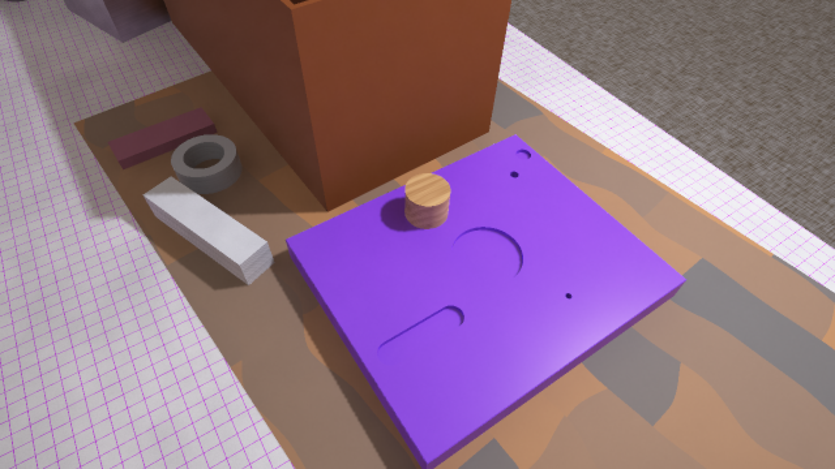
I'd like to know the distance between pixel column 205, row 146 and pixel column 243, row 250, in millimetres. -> 129 millimetres
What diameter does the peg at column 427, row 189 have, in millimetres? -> 32 millimetres
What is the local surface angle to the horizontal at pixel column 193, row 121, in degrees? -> 0°
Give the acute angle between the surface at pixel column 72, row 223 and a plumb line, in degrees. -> 90°
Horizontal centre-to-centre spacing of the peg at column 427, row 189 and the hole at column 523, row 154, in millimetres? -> 102 millimetres
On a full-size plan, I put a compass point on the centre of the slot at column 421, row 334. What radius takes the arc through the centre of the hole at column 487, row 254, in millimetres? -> 76 millimetres
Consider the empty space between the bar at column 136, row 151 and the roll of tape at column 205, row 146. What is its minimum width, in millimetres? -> 20 millimetres
